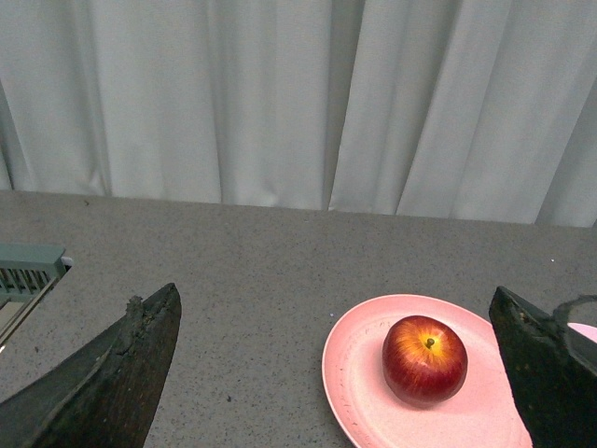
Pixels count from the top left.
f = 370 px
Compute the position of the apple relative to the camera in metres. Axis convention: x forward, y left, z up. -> (0.340, -0.116, -0.114)
